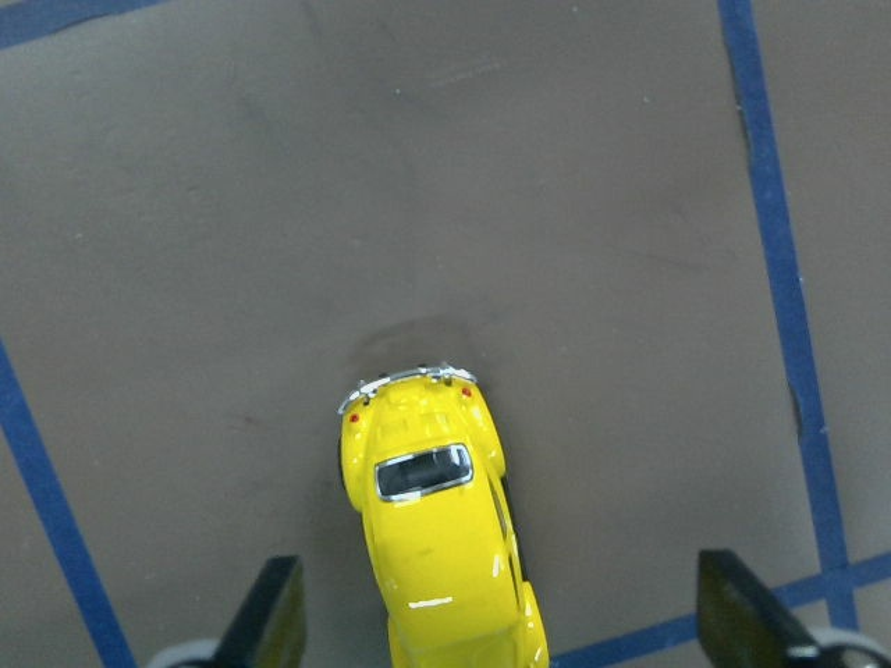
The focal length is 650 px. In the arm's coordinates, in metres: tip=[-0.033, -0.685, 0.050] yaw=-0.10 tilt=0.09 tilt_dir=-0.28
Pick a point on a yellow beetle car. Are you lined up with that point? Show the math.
Yellow beetle car: pixel (422, 458)
Spot straight below the gripper: (490, 549)
Gap right in the image ≈ -0.016 m
Gap up in the image ≈ 0.023 m
Image right, in the arm's axes = (cos(yaw), sin(yaw)) = (cos(-0.10), sin(-0.10)) = (0.995, -0.100)
Image up, in the arm's axes = (-sin(yaw), cos(yaw)) = (0.100, 0.995)
Move = gap right × image right + gap up × image up = -0.016 × (0.995, -0.100) + 0.023 × (0.100, 0.995) = (-0.014, 0.024) m
New position = tip + move = (-0.033, -0.685) + (-0.014, 0.024) = (-0.047, -0.661) m
Distance to move = √((-0.014)² + 0.024²) = 0.028 m
Lined up (within 0.02 m)? 0.028 ≥ 0.02, so no
